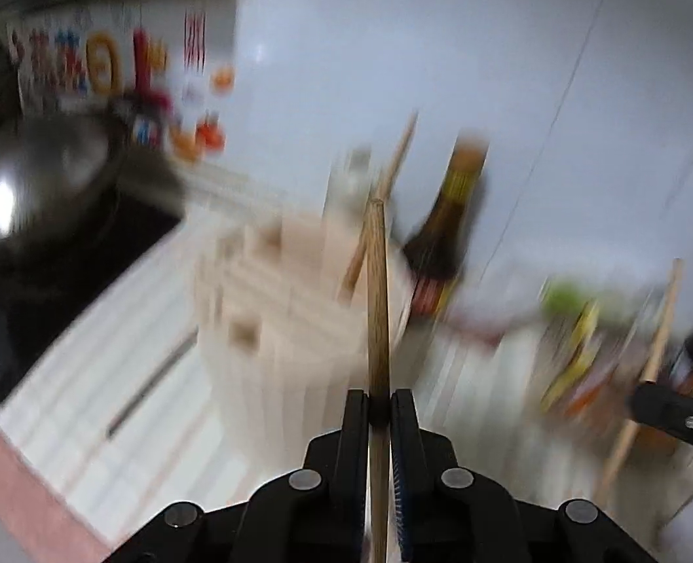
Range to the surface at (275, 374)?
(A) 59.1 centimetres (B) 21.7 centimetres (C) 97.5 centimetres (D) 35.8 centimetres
(B) 21.7 centimetres

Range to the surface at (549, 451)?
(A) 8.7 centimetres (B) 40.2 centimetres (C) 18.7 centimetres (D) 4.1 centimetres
(B) 40.2 centimetres

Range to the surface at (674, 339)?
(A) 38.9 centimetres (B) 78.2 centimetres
(A) 38.9 centimetres

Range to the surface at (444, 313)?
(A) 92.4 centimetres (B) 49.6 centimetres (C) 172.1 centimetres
(B) 49.6 centimetres

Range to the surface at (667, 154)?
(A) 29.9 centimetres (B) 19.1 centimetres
(A) 29.9 centimetres

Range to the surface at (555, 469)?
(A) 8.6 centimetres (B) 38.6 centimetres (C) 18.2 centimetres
(B) 38.6 centimetres

